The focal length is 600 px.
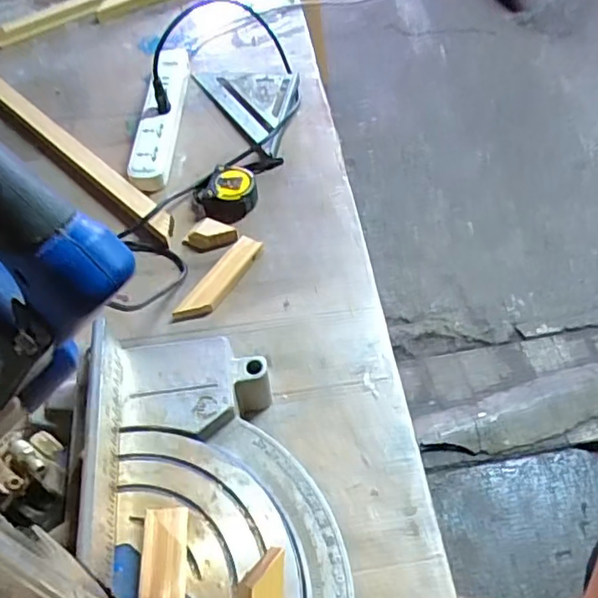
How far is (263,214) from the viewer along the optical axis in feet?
2.638

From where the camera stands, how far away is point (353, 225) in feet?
2.639

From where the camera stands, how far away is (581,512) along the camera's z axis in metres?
1.304

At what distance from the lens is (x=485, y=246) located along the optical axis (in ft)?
5.963

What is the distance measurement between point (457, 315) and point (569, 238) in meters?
0.489

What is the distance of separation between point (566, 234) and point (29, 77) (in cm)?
153.0

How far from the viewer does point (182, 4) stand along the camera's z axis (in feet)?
3.609

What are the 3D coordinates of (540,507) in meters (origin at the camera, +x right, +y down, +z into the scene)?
(0.534, 0.460, 1.320)

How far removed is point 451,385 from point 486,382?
0.285ft

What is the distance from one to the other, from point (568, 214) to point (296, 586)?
1.716 metres

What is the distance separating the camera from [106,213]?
826 mm

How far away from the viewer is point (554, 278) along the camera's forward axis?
172.5 centimetres

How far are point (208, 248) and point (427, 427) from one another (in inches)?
33.33

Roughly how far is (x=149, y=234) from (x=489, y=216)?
4.528 ft

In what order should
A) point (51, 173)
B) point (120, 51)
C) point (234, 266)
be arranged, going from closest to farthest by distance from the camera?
point (234, 266), point (51, 173), point (120, 51)

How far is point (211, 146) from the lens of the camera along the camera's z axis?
87.8 cm

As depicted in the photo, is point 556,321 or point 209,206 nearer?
point 209,206

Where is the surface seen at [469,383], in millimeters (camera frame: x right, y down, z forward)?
(429, 212, 1504)

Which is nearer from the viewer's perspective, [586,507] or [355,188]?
[586,507]

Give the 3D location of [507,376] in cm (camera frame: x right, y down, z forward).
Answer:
(52.9, 19.6, 151.3)

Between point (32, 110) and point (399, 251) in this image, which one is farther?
point (399, 251)

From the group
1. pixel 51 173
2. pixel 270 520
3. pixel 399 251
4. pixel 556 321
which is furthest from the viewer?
pixel 399 251

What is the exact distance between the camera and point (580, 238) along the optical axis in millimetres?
1813
